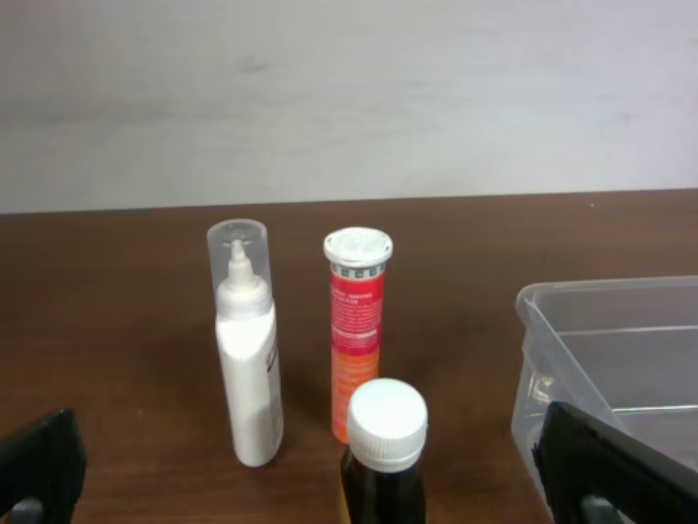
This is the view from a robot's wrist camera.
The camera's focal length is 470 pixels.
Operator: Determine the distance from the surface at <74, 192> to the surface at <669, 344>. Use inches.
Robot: 25.1
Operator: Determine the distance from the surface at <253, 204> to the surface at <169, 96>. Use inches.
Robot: 6.5
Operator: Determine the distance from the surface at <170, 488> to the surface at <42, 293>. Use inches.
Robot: 11.0
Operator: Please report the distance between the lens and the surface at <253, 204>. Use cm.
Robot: 61.9
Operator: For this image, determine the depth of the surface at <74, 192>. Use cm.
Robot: 58.7
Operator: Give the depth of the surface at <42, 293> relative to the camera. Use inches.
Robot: 17.2
